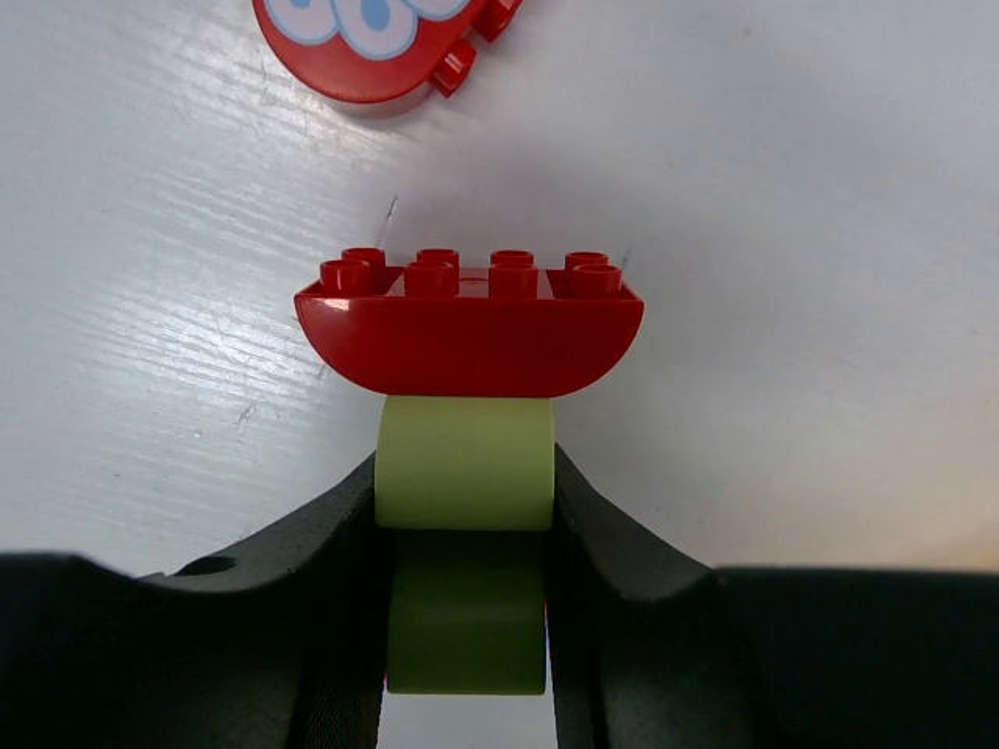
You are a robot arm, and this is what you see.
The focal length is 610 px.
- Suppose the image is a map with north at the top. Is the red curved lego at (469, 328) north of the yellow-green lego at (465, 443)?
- Yes
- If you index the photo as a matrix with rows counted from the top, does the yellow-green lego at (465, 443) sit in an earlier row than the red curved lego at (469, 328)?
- No
